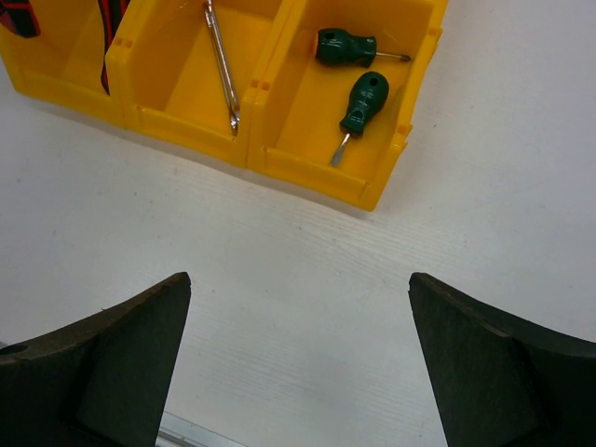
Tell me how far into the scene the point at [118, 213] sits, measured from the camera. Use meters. 0.355
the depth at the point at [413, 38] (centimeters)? 33.2
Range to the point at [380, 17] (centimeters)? 32.5
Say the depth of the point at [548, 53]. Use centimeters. 36.6
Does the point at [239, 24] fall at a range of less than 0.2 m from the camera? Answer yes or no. no
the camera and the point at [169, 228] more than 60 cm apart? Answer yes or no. no
